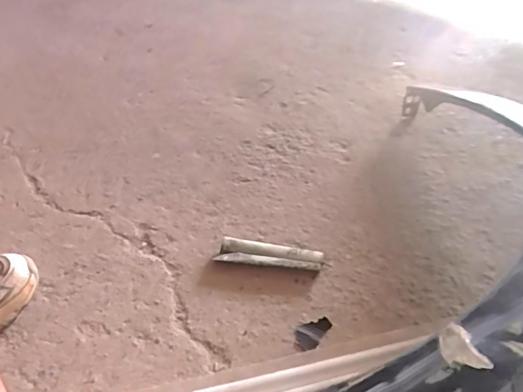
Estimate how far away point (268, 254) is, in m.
0.585
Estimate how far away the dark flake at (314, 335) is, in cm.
50.9
